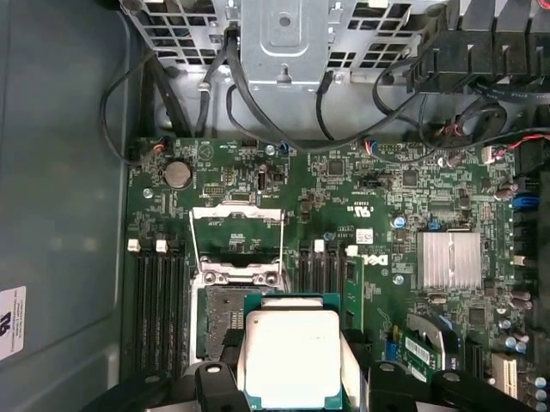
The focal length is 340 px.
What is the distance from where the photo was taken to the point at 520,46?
197 mm

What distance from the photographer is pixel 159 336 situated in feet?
0.84

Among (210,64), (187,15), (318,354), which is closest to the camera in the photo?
(318,354)

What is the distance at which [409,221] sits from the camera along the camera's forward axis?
0.27m

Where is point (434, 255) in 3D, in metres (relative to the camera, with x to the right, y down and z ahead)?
(0.120, 0.034, 0.251)

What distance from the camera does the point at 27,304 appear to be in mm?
162

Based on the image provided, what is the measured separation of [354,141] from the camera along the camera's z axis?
264 millimetres

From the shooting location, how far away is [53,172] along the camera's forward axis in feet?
0.59

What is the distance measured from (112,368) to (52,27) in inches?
8.94

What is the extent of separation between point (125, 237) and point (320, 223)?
151 mm

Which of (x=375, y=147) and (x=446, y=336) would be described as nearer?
(x=446, y=336)

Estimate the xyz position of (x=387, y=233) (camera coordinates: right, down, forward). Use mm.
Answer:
(89, 18, 264)

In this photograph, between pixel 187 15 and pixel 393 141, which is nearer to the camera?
pixel 187 15

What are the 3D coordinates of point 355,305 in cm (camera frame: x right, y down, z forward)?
(5.7, 6.6, 23.5)

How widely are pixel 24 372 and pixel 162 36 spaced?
8.56 inches

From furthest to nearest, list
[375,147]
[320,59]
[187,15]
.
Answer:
1. [375,147]
2. [187,15]
3. [320,59]

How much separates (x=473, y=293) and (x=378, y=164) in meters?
0.12

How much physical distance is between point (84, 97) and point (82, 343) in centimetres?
15.2

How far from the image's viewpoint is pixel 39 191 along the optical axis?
0.553ft

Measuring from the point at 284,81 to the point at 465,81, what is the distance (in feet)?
0.37

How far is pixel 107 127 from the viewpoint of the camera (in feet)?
0.78

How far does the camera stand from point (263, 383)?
6.00 inches

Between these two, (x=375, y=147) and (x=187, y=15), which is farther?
(x=375, y=147)
